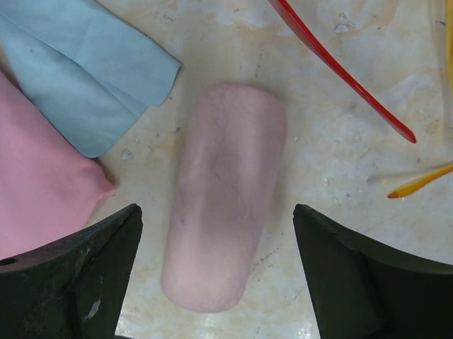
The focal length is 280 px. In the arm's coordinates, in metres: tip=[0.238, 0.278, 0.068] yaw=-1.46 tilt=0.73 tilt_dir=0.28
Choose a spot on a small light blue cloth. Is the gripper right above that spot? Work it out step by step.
Small light blue cloth: at (88, 70)
Where the gripper would land: (224, 200)
Offset right in the picture ~ -0.101 m
Offset up in the picture ~ 0.083 m
Picture right, in the arm's axes = (cos(yaw), sin(yaw)) = (cos(-1.46), sin(-1.46)) = (0.111, -0.994)
Picture up, in the arm's axes = (-sin(yaw), cos(yaw)) = (0.994, 0.111)
Move = offset right * picture right + offset up * picture up = -0.101 * (0.111, -0.994) + 0.083 * (0.994, 0.111) = (0.071, 0.110) m
Goal = tip + move = (0.238, 0.278) + (0.071, 0.110) = (0.309, 0.388) m
Length of the move = sqrt(0.071**2 + 0.110**2) = 0.131 m
Lined up (within 0.02 m)? 0.131 >= 0.02, so no
